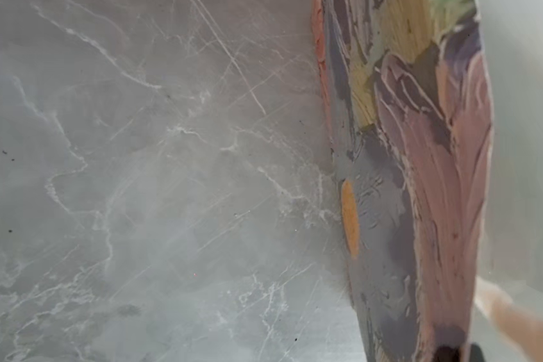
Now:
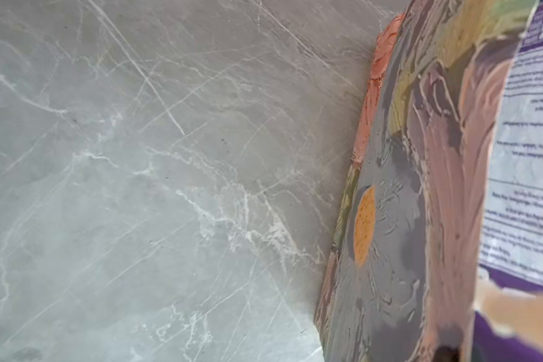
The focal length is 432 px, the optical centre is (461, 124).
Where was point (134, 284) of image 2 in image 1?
[220, 252]
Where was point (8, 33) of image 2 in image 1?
[109, 9]
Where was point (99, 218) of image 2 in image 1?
[189, 189]
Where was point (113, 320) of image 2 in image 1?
[202, 285]
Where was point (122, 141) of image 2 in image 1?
[210, 118]
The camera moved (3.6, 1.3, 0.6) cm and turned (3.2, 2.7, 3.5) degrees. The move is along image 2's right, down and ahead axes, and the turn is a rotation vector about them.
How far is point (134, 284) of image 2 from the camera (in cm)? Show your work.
Match in image 1: (220, 252)
Lens distortion: small, but non-square pixels can throw off triangulation
Depth ~ 27.3 cm
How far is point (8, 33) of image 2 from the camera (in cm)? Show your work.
Match in image 1: (109, 9)
Lens distortion: small, but non-square pixels can throw off triangulation
Depth ~ 27.2 cm
